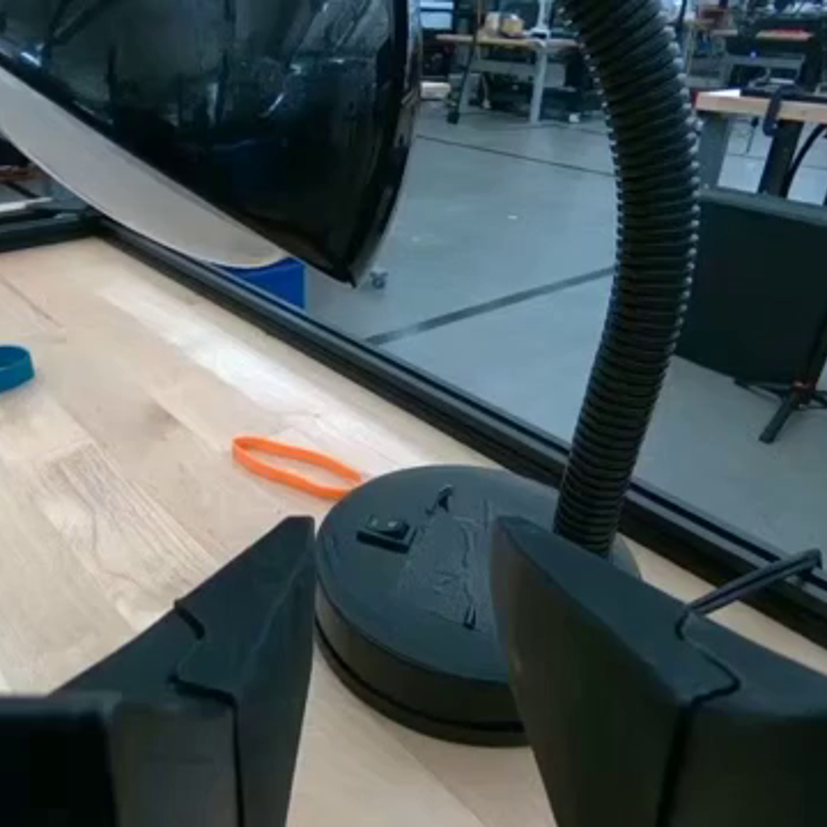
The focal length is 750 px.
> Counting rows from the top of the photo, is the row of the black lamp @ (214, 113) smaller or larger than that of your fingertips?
smaller
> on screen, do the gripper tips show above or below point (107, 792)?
above
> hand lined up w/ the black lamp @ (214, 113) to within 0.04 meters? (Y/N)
N
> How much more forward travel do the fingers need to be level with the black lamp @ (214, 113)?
2.7 inches
